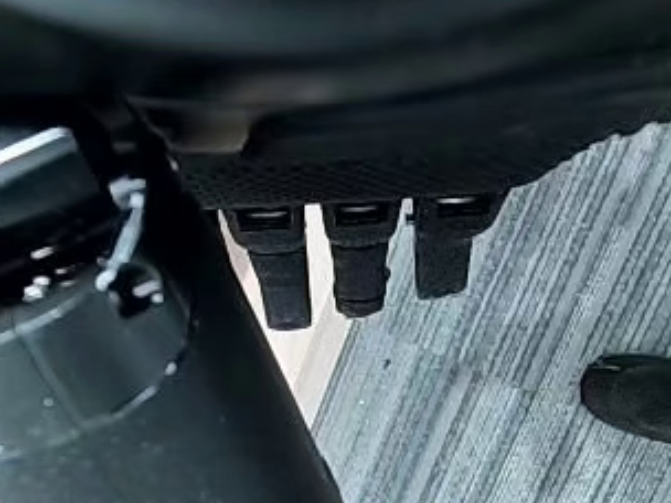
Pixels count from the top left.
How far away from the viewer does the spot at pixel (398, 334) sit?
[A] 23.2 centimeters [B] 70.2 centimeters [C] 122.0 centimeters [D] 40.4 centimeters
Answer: [B] 70.2 centimeters
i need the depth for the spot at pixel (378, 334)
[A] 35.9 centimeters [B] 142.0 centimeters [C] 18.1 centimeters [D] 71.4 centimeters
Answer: [D] 71.4 centimeters
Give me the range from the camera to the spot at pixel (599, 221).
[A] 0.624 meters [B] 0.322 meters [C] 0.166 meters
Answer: [A] 0.624 meters
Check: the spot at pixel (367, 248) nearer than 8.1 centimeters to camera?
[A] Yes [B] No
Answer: [B] No
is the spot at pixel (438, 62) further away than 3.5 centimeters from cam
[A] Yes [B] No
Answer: [A] Yes
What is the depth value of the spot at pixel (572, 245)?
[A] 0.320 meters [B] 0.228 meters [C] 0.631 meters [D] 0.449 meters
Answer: [C] 0.631 meters
